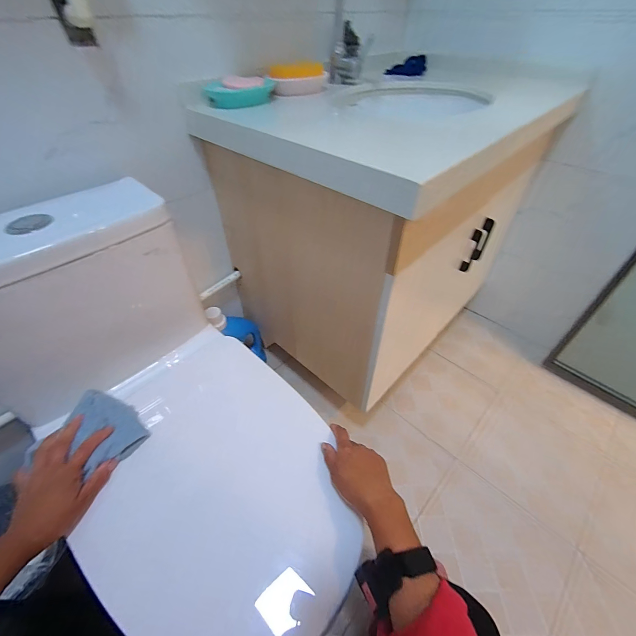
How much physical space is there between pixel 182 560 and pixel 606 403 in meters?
1.271

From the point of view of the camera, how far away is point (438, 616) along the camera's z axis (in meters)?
0.291

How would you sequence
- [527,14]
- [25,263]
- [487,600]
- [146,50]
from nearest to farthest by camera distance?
[25,263], [146,50], [487,600], [527,14]

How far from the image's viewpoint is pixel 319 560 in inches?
15.53

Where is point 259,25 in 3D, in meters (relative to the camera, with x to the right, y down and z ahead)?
(-0.129, -0.644, 0.684)

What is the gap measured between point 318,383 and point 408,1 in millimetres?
1185

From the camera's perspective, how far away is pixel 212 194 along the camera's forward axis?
2.557ft

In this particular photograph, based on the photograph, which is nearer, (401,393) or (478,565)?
(478,565)

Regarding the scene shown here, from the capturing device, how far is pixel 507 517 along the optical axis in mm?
773

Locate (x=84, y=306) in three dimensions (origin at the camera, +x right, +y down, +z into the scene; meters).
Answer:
(-0.374, -0.018, 0.499)

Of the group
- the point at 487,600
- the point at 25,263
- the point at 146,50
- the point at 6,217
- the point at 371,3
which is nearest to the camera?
the point at 25,263

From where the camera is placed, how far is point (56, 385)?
1.789ft

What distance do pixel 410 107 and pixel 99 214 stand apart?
2.838ft

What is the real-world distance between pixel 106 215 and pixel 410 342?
72.6 centimetres

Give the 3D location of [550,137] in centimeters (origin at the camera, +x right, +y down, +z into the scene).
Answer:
(62.6, -48.7, 84.0)

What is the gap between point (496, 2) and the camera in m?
0.835

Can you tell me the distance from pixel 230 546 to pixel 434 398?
0.794 m

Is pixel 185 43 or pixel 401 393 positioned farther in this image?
pixel 401 393

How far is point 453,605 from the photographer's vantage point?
0.301m

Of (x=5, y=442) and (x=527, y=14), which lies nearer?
(x=5, y=442)

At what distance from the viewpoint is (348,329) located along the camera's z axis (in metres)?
0.677

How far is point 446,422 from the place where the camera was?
3.192 feet

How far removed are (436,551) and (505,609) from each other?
160 mm
